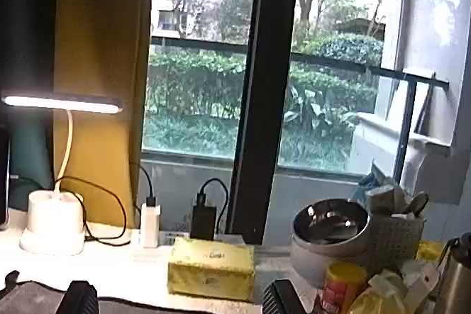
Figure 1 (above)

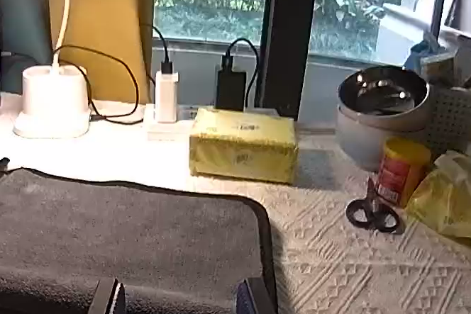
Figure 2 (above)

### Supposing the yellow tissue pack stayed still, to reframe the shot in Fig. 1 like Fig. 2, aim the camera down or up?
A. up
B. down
B

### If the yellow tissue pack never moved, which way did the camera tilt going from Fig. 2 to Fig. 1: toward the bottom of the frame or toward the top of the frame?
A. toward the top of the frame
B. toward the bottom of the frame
A

